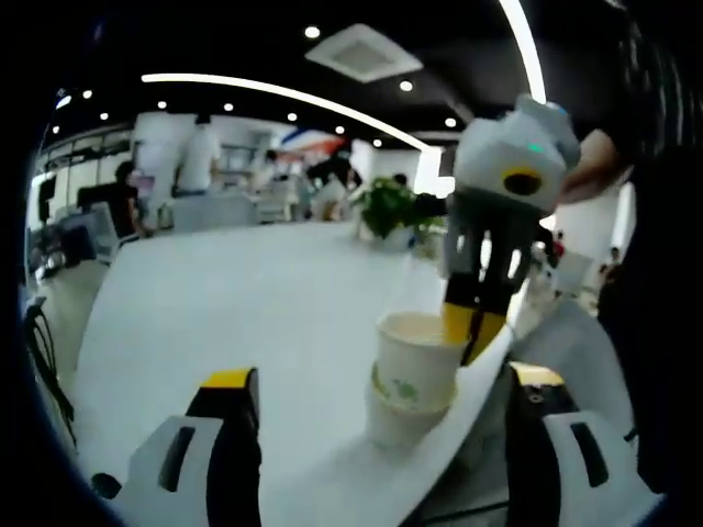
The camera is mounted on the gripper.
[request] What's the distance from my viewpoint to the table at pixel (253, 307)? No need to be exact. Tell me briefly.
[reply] The table at pixel (253, 307) has a depth from the camera of 41 centimeters.
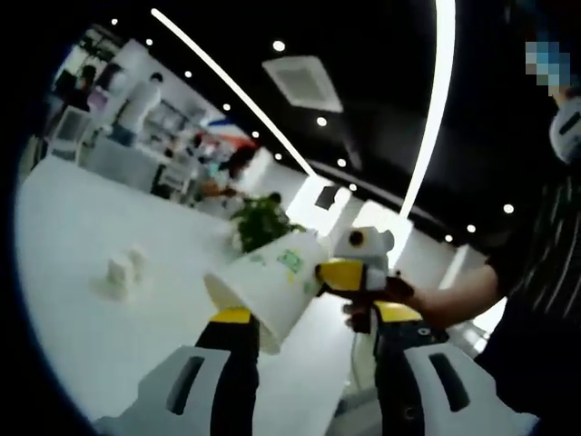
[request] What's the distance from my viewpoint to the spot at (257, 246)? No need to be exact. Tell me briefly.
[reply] The spot at (257, 246) has a depth from the camera of 79 centimeters.
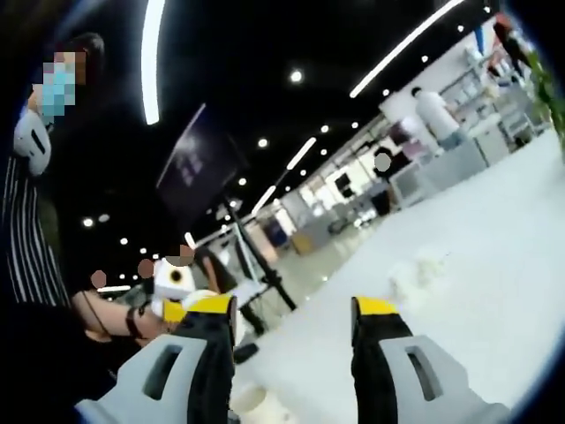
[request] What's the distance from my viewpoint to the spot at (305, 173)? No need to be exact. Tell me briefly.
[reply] The spot at (305, 173) has a depth from the camera of 540 centimeters.
